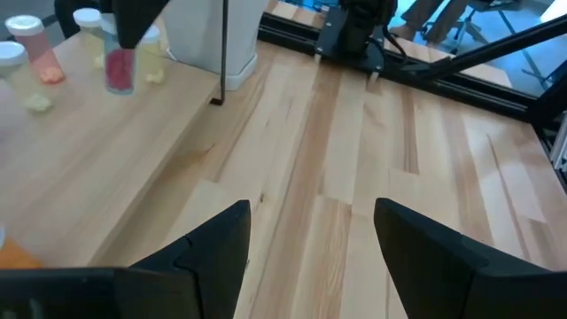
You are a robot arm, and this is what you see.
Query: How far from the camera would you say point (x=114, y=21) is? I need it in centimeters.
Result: Its depth is about 21.9 centimeters.
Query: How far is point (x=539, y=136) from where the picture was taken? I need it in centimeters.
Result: The camera is 50.6 centimeters from point (x=539, y=136).
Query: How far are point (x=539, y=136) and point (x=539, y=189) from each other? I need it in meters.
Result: Around 0.147 meters, point to point.
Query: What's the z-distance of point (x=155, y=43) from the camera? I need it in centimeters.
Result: Its depth is about 29.8 centimeters.
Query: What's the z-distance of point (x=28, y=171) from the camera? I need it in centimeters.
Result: It's about 24.0 centimeters away.
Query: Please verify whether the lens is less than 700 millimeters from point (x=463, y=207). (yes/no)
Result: yes
